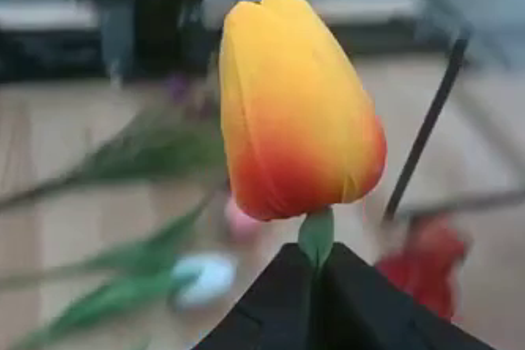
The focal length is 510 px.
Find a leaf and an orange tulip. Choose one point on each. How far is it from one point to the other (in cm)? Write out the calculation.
Leaf: at (316, 237), depth ~ 10.2 cm
Orange tulip: at (305, 147), depth ~ 9.6 cm
Offset in the image plane ~ 1.8 cm
Depth offset = 10.2 - 9.6 = 0.6 cm
Total distance = sqrt(offset in the image plane**2 + depth offset**2) = sqrt(1.8**2 + 0.6**2) = 1.9 cm
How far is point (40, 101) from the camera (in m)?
0.52
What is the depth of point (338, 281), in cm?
8.5
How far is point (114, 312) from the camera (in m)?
0.36
